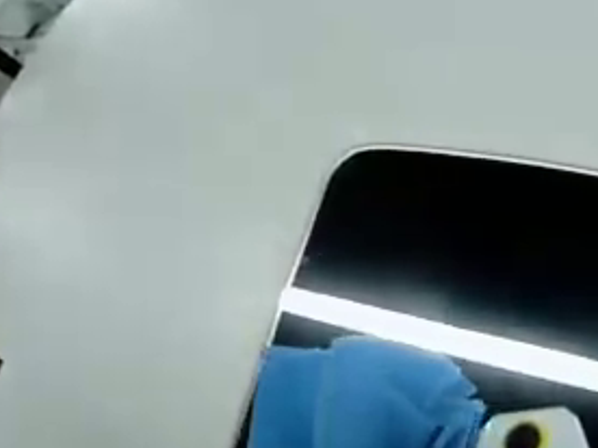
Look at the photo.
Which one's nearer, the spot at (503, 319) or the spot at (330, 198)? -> spot at (503, 319)
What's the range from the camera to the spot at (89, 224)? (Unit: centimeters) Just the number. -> 25.6
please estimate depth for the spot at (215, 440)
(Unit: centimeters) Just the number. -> 15.5
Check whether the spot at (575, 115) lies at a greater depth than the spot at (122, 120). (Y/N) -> N
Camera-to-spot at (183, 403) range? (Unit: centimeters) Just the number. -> 16.9
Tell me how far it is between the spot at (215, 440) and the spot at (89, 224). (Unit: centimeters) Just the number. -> 16.1
